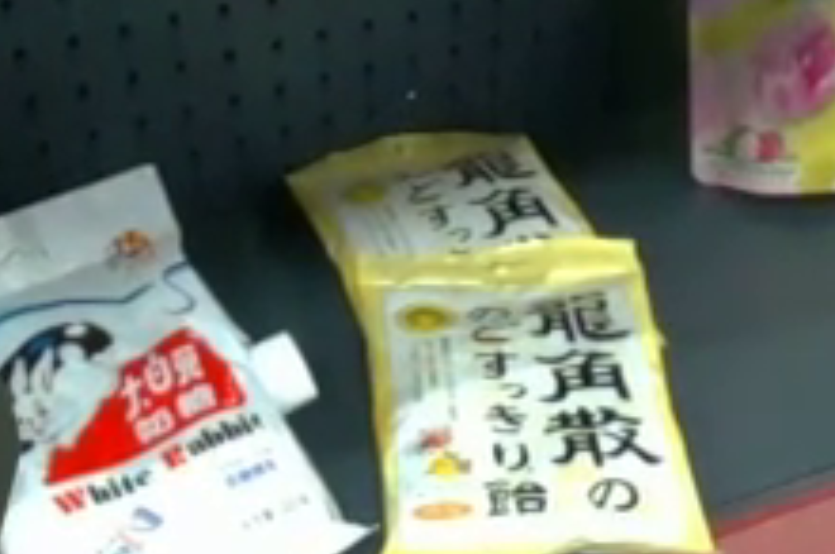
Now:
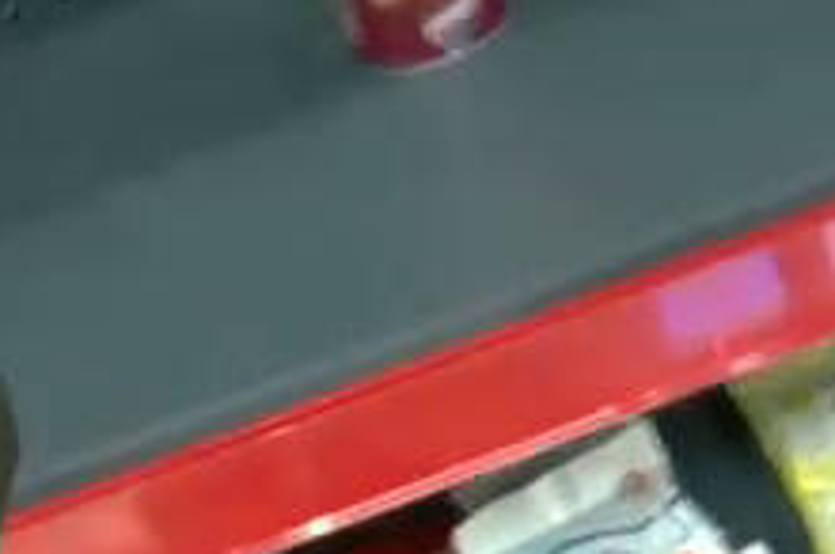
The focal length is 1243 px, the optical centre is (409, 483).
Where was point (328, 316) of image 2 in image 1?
out of view
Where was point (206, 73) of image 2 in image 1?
out of view
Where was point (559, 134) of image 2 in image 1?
out of view
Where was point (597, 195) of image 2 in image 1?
out of view
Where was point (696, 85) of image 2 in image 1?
out of view
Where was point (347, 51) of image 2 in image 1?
out of view
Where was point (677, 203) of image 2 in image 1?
out of view
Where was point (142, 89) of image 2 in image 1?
out of view
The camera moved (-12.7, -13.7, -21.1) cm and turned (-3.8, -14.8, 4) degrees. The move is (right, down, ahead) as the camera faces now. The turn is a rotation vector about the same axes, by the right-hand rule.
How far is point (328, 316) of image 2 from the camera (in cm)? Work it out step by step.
Same point in image 1: out of view, so can't triangulate
Depth by eye ≈ 38.0 cm
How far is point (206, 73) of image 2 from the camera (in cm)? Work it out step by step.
Same point in image 1: out of view, so can't triangulate
Depth by eye ≈ 50.2 cm
